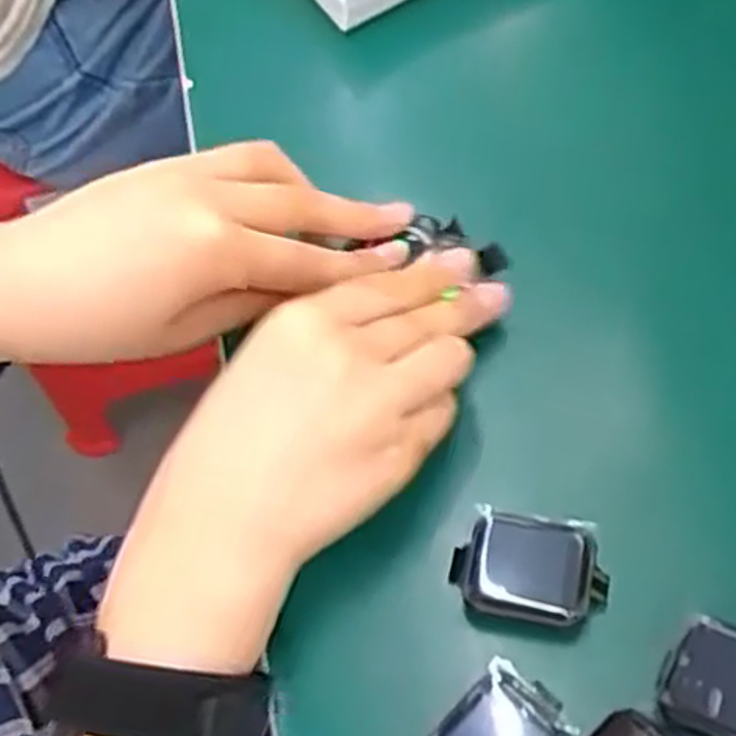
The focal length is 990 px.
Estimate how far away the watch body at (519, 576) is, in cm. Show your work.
Edge pixels: (452, 554), (609, 584)
Real size ~ 5.6 cm
Size in the image = sqrt((609 - 452)**2 + (584 - 554)**2) = 160 px
Distance = focal length * real size / size in the image = 990 * 5.6 / 160 = 34.6 cm
